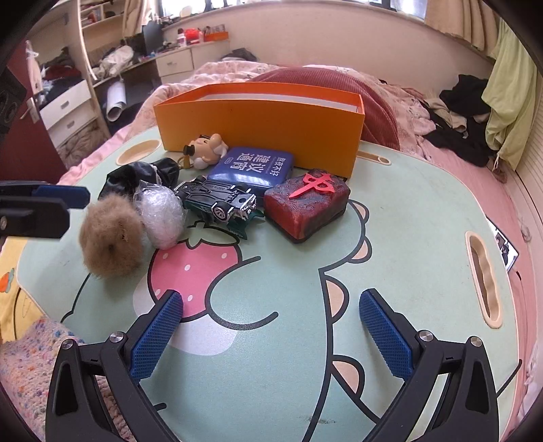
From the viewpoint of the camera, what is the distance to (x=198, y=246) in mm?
142

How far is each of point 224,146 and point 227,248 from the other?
11.4 centimetres

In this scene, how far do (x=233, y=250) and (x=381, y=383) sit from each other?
12.4 centimetres

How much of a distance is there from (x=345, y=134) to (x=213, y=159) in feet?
0.422

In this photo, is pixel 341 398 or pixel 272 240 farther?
pixel 272 240

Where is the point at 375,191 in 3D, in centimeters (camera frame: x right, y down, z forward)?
(10.1, -3.9, 18.5)

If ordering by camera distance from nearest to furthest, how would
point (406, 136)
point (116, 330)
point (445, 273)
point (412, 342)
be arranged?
point (412, 342)
point (116, 330)
point (445, 273)
point (406, 136)

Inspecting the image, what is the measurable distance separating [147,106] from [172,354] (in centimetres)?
59.1

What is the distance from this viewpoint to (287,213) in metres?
0.131

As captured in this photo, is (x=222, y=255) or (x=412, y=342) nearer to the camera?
(x=412, y=342)

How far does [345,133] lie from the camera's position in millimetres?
159

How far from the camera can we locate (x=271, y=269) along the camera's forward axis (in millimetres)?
130

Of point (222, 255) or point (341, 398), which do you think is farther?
point (222, 255)

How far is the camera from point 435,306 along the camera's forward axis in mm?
105

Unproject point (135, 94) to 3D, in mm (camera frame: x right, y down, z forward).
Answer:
(-1111, -1106, 1159)

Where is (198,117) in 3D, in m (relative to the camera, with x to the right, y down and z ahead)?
(-0.078, -0.121, 0.191)

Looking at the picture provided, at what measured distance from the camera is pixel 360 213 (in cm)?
16.4

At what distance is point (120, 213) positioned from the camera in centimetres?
10.6

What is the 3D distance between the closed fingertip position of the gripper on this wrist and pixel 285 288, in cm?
1.1

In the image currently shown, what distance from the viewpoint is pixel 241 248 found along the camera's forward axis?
0.142 meters

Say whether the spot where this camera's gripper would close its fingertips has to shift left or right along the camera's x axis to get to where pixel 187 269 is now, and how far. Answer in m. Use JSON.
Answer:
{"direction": "left", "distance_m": 0.057}

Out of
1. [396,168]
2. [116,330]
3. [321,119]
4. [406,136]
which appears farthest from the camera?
[406,136]

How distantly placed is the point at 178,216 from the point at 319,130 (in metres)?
0.133

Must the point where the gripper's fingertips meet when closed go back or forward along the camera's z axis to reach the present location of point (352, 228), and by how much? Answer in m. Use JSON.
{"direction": "forward", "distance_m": 0.024}

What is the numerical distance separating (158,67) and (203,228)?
1.630 metres

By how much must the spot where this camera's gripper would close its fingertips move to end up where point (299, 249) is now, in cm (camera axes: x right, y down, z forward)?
(1.7, -2.4, 1.1)

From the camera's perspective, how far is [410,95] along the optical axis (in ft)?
2.350
